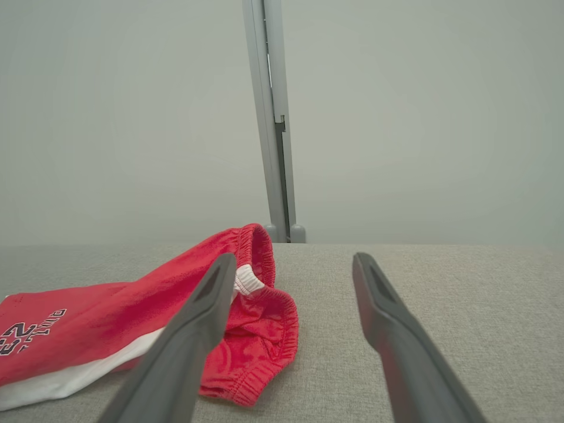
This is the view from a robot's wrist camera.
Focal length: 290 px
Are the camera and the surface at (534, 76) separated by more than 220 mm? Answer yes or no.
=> Yes
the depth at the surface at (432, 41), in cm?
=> 54.4 cm
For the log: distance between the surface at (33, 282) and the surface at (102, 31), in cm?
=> 54.4 cm
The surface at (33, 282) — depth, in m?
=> 0.379 m
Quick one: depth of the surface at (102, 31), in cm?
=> 63.8 cm
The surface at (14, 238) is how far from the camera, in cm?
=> 92.7 cm
